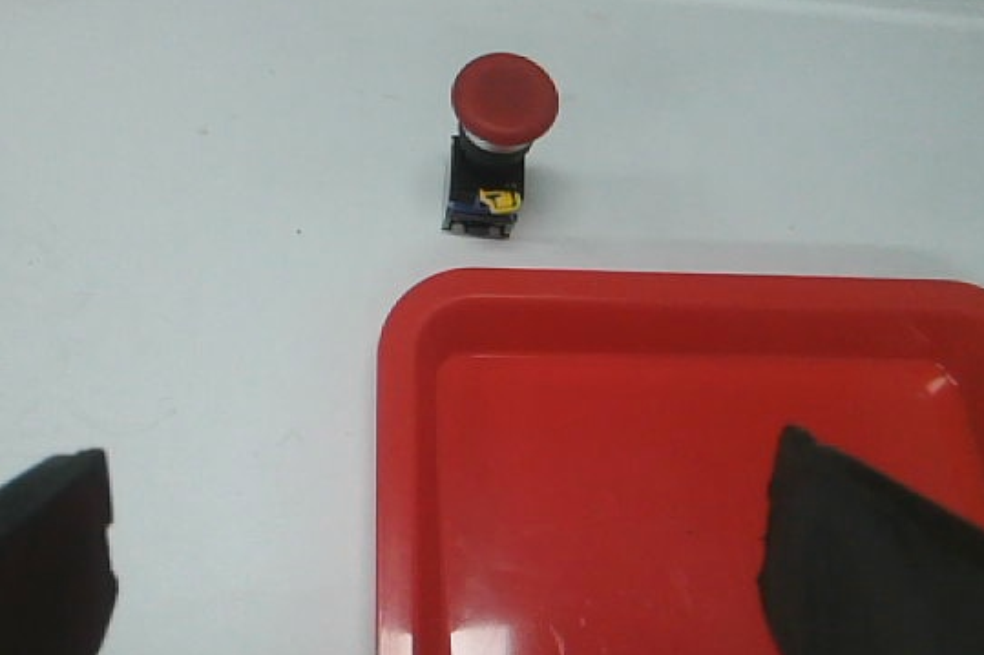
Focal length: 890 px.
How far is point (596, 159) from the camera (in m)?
0.407
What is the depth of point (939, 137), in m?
0.432
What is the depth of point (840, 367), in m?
0.374
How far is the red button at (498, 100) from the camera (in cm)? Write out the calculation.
Physical size: about 3.8 cm
Edge pixels: (453, 100), (557, 100)
Apparent size = 557 - 453 = 104 px
Distance from the camera = focal length * physical size / apparent size = 890 * 3.8 / 104 = 32.5 cm
